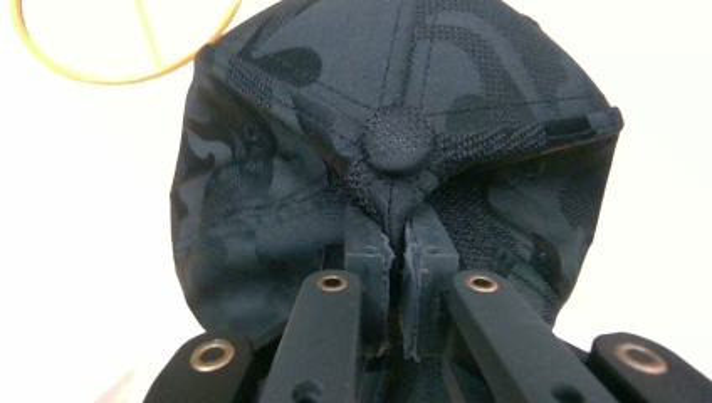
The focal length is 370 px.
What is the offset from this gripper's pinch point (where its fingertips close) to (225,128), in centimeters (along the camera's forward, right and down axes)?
(1.5, -5.4, -3.2)

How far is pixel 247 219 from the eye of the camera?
4.72 inches

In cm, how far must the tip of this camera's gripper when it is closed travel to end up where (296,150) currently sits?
3.6

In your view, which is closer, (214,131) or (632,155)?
(214,131)

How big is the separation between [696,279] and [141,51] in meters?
0.361

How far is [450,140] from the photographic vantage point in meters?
0.098

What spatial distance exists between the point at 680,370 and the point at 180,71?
269 millimetres

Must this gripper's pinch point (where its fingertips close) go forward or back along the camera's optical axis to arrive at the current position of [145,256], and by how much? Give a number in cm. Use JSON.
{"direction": "forward", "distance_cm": 10.0}

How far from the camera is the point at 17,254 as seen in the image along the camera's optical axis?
8.58 inches

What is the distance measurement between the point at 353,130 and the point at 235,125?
4.7 centimetres

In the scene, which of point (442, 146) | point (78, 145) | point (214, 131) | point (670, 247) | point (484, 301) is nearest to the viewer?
point (484, 301)

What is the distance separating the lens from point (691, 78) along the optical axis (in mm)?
222

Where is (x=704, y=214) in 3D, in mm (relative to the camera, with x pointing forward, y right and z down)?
(203, 196, 7)

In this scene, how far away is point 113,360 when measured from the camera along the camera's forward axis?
20.2 centimetres

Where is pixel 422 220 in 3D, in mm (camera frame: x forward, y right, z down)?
(92, 17, 5)

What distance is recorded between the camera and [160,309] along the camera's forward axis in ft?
0.674

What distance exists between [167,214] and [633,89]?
0.293 meters

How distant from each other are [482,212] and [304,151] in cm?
5.9

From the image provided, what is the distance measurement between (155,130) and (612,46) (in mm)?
294

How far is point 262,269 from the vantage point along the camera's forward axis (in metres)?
0.112

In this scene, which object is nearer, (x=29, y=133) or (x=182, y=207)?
(x=182, y=207)

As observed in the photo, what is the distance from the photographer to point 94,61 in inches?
9.59

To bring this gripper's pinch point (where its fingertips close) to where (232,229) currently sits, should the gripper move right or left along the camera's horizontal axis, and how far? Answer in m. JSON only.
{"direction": "left", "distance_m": 0.050}

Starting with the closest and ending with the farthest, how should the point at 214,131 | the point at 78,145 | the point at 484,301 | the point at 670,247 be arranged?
the point at 484,301
the point at 214,131
the point at 670,247
the point at 78,145

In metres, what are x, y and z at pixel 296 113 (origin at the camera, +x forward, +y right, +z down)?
(0.104, -0.017, -0.025)

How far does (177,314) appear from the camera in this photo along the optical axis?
0.205 m
